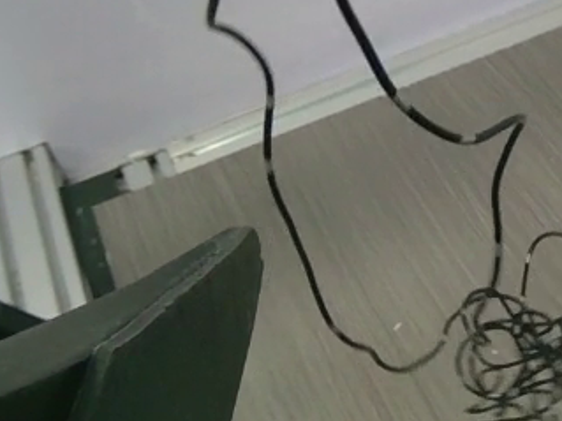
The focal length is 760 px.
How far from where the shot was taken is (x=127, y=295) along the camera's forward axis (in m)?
0.114

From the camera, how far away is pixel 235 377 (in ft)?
0.471

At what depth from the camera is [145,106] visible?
28.69 inches

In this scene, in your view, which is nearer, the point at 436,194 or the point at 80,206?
the point at 436,194

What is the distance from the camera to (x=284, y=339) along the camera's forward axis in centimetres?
54.8

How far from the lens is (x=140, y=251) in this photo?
2.060ft

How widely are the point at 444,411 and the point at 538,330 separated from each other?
0.086m

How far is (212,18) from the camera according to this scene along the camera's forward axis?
2.235 ft

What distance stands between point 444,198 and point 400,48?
0.792 feet

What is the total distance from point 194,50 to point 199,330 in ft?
1.978

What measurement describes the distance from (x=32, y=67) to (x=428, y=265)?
0.359 m

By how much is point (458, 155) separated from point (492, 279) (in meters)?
0.125

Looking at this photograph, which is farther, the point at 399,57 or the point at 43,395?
the point at 399,57

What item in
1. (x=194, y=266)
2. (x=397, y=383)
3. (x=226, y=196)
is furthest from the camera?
(x=226, y=196)

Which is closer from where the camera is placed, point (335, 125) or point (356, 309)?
point (356, 309)

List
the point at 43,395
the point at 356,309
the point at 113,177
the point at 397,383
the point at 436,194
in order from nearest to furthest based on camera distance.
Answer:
the point at 43,395 < the point at 397,383 < the point at 356,309 < the point at 436,194 < the point at 113,177

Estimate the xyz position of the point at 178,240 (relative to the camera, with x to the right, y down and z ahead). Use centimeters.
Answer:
(-7.5, 2.2, 62.7)

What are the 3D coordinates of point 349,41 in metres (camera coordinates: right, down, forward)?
(0.068, -0.167, 0.750)

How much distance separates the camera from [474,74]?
677 mm

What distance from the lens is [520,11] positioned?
0.778 m

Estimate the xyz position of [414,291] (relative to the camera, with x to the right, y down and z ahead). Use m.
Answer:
(0.097, 0.059, 0.549)

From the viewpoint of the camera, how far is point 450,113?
652 mm

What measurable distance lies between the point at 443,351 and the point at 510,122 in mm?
223
